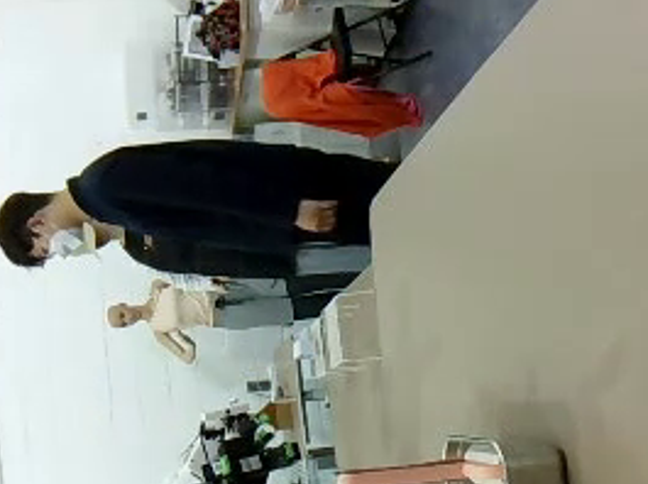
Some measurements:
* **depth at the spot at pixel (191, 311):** 4.667 meters
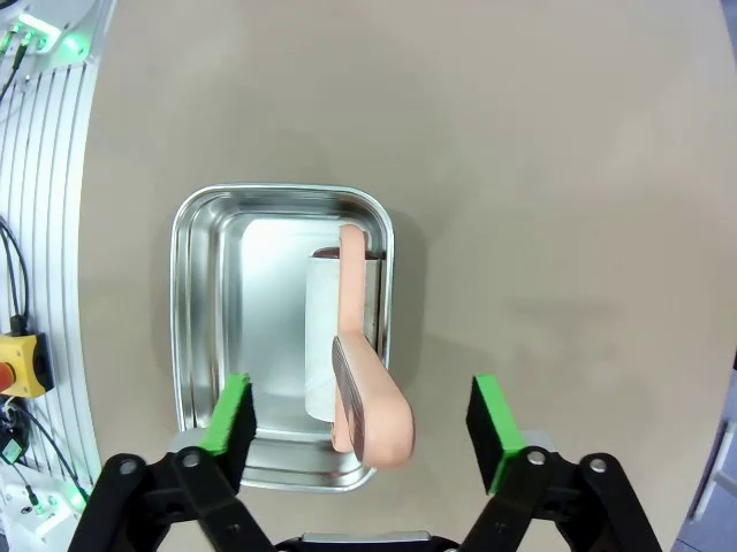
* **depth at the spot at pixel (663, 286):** 0.278 meters
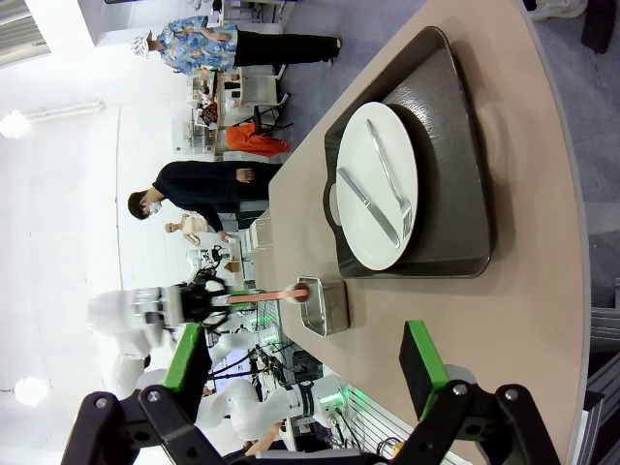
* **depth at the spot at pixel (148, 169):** 4.166 meters
